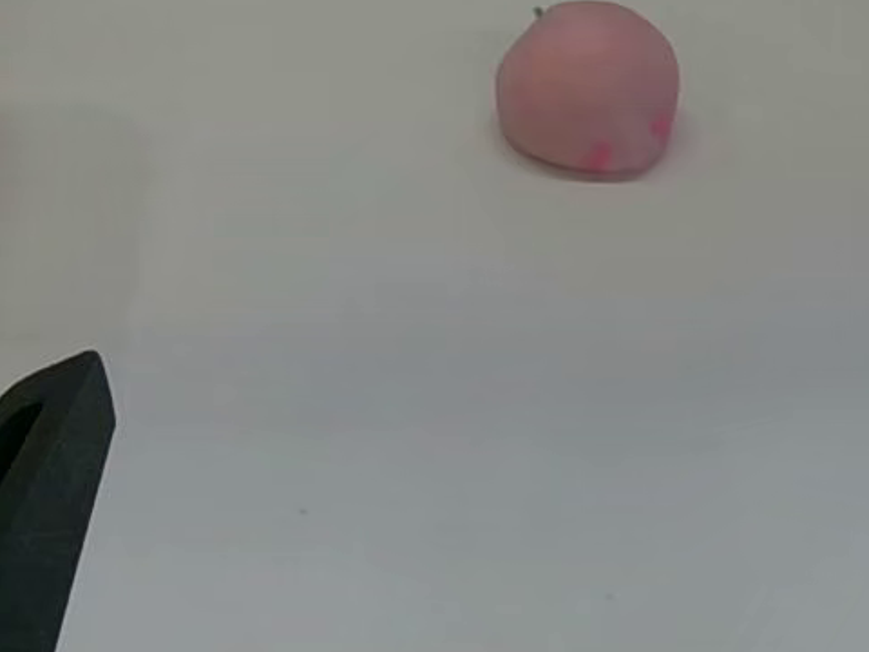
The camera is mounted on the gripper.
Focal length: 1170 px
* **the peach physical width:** 65 mm
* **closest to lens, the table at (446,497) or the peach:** the table
